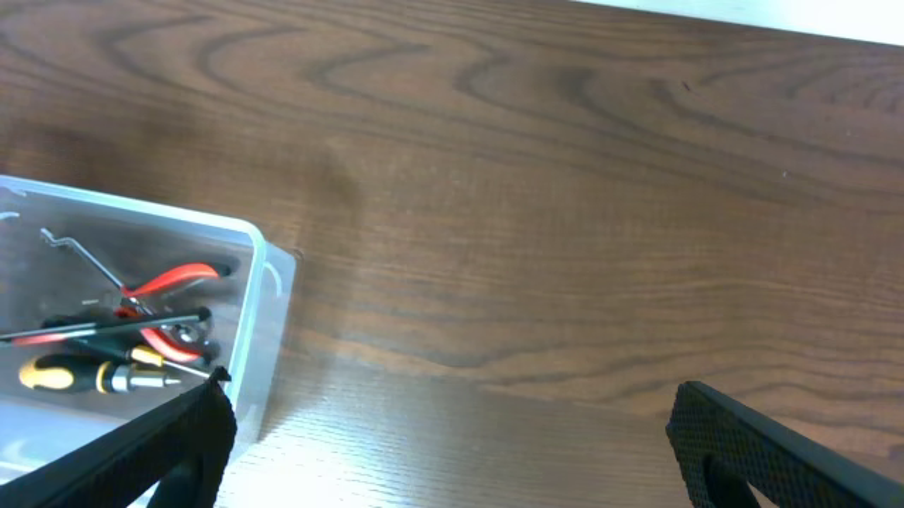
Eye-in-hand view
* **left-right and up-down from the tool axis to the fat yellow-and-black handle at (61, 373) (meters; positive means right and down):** -0.30, 0.16
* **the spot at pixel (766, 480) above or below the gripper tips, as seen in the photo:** below
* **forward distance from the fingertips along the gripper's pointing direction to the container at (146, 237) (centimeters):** 29
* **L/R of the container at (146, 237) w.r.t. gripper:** left
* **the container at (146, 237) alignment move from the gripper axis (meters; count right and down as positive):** -0.26, 0.08
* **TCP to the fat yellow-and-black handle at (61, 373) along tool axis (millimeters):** 210
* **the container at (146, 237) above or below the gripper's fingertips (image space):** above
